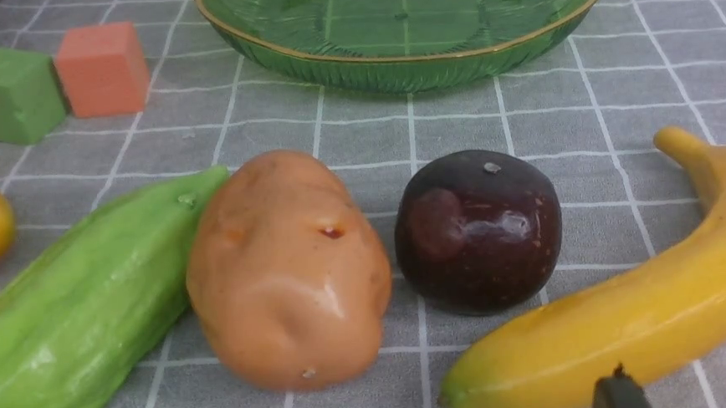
Could you estimate how far the spot at (457, 63) is from the camera in metres? Tell me briefly. -> Approximately 0.395m.
Could you estimate how far the spot at (102, 6) is from the camera in metres? Tell me briefly. -> Approximately 0.545m.
Could you estimate how far the spot at (490, 405) is from the camera in metres? Tell me briefly. -> Approximately 0.235m.
